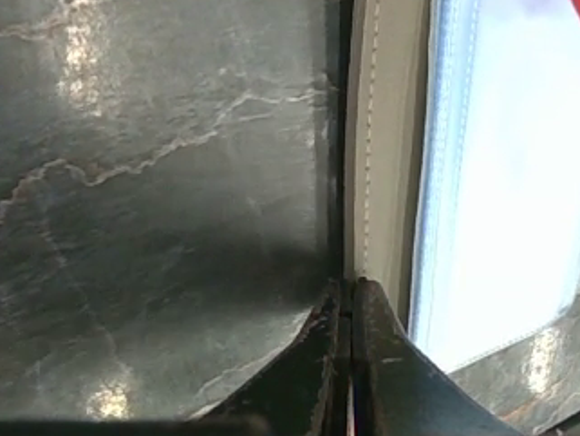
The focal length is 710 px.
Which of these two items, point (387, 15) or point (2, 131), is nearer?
point (2, 131)

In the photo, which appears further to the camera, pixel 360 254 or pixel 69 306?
pixel 360 254

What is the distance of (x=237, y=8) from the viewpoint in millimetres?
117

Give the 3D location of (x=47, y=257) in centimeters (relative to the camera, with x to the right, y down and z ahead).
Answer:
(-3.8, 0.6, 11.6)

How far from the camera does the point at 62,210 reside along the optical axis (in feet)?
0.375

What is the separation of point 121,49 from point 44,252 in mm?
34

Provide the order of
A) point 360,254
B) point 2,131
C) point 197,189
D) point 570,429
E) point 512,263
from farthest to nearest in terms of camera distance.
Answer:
1. point 512,263
2. point 360,254
3. point 197,189
4. point 2,131
5. point 570,429

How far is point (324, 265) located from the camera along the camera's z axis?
0.492ft

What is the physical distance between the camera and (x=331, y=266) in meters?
0.151

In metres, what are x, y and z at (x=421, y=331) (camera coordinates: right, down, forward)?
(0.032, 0.028, 0.172)

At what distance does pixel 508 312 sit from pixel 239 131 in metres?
0.103

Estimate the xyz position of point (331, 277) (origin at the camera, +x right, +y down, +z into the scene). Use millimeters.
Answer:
(9, 13, 152)

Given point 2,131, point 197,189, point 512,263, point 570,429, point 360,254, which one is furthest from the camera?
point 512,263

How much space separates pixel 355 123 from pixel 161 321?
5.2 cm

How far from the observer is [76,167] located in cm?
11.3

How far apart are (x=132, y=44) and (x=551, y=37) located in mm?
98

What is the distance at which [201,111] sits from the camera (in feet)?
0.396

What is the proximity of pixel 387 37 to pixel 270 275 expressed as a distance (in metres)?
0.052

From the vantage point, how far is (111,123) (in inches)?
4.46

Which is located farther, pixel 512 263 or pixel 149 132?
pixel 512 263

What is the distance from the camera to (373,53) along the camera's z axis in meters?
0.133

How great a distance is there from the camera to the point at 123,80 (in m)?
0.112

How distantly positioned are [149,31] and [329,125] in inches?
1.61
